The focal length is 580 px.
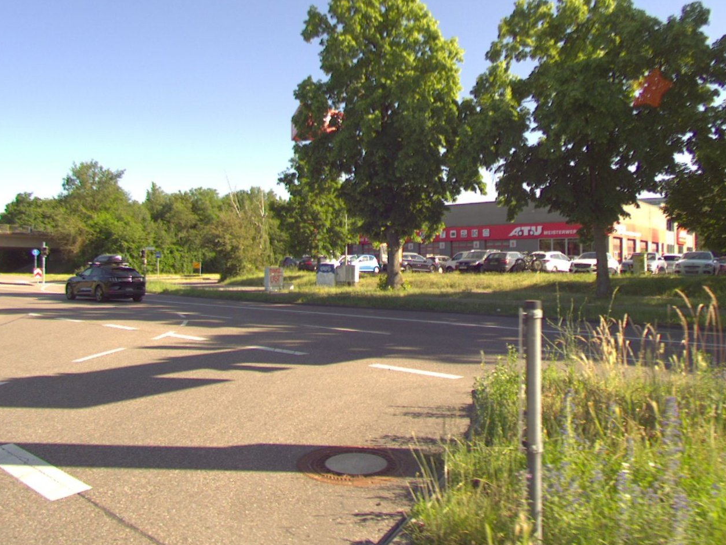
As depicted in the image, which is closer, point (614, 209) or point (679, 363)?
point (679, 363)

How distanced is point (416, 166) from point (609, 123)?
7.97 meters

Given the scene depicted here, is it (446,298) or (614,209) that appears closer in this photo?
(614,209)

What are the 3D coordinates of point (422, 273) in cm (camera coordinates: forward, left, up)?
(3731, -385, -7)

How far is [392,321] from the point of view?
1747cm

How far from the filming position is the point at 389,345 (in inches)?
444

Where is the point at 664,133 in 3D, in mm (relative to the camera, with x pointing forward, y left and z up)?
(21986, -11598, 5182)

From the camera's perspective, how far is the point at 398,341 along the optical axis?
12.1 m

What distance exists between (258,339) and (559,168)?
13607 mm

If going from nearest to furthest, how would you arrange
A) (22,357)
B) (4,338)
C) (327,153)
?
(22,357)
(4,338)
(327,153)

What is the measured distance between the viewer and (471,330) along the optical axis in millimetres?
14700

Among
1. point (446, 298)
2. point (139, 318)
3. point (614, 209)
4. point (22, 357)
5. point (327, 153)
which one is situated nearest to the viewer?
point (22, 357)

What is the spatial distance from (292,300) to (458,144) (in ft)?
34.2

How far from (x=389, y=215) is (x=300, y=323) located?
12765 mm

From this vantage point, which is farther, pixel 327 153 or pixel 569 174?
pixel 327 153

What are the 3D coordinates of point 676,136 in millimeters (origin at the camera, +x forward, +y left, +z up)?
(22627, -12391, 5213)

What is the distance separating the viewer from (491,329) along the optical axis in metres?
15.1

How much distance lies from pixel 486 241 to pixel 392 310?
42418mm

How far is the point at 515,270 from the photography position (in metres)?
34.4

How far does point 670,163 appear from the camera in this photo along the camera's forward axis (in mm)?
21704

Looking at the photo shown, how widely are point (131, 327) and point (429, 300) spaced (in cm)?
1432

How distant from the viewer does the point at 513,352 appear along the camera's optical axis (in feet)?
34.6

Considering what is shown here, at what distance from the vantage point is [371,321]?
57.2ft
